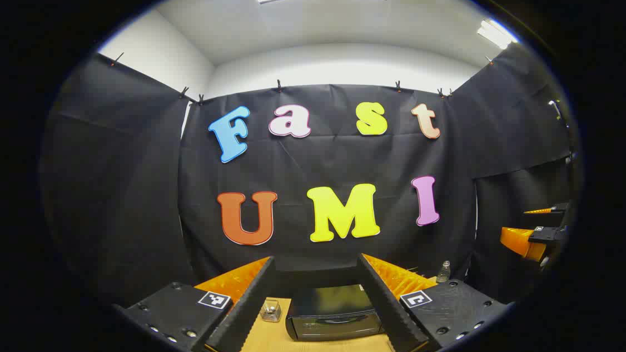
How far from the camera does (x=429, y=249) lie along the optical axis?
74.4cm

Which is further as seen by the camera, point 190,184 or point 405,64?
point 405,64

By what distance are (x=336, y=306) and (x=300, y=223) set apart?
44.8 cm

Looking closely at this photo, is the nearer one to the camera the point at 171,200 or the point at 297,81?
the point at 171,200

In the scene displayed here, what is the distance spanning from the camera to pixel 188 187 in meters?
0.746

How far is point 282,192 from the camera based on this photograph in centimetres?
81.5

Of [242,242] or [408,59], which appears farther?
[408,59]

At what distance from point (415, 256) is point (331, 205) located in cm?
57.1

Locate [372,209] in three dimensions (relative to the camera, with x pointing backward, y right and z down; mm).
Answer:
(-795, 281, 181)

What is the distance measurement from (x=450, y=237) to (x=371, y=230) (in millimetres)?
549

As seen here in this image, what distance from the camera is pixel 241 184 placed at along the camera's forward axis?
0.816 meters

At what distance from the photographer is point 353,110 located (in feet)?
3.034

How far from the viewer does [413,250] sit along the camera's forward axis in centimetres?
74.2

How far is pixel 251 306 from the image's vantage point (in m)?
0.073

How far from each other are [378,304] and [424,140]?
1.018 meters

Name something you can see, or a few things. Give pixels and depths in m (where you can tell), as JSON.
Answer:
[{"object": "small glass jar", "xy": [270, 310]}, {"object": "black electric oven", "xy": [334, 313], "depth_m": 0.444}]

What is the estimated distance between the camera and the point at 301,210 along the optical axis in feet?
2.596

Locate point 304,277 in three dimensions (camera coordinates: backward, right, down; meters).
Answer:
(-0.707, -0.041, 0.540)
